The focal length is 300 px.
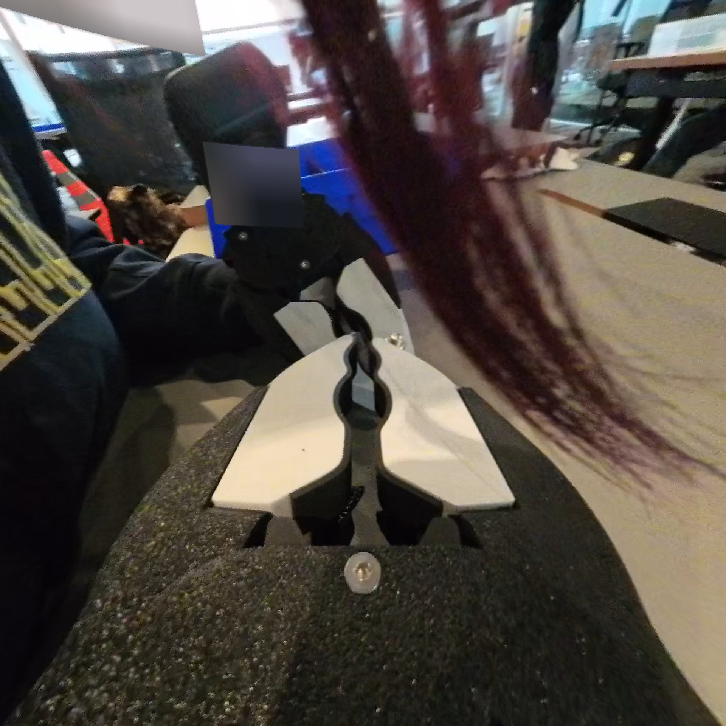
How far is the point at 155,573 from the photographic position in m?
0.052

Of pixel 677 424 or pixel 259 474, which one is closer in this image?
pixel 259 474

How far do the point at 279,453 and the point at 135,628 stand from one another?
0.119 feet

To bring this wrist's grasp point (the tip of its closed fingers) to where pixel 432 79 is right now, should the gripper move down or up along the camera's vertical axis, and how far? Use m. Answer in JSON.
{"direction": "up", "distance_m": 0.031}

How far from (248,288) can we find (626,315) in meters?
0.293

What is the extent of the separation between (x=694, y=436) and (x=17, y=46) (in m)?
5.815

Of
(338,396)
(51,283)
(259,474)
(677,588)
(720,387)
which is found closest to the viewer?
(259,474)

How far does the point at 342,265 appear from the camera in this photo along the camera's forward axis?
193mm

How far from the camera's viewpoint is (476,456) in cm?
7.2

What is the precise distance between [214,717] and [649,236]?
0.514 metres

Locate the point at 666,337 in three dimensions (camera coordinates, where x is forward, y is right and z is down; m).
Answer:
(0.227, 0.226, -0.019)

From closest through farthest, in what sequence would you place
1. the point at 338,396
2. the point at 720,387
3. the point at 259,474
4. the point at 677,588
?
1. the point at 259,474
2. the point at 338,396
3. the point at 677,588
4. the point at 720,387

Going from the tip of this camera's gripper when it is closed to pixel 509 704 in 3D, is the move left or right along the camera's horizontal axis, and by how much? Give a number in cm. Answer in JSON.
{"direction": "right", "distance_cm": 1.8}

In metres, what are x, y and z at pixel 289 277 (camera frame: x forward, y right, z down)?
(0.183, -0.044, -0.051)

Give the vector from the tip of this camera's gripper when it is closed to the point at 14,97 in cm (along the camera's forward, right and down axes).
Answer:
(3.7, -20.7, -14.7)

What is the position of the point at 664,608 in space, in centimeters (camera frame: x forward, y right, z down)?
(12.1, 12.0, 9.8)

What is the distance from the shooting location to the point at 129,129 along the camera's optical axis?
1.047 m

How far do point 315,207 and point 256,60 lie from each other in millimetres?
84

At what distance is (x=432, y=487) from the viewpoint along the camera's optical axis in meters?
0.065

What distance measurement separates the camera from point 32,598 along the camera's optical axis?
5.44 inches

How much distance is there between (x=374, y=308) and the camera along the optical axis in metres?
0.184

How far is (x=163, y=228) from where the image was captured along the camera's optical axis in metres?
0.986

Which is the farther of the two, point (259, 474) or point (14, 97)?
point (14, 97)

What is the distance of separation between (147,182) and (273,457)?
1459 mm

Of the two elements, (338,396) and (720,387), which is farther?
(720,387)

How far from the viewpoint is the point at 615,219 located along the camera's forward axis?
0.392 meters

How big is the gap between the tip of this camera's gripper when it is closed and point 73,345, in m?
0.169
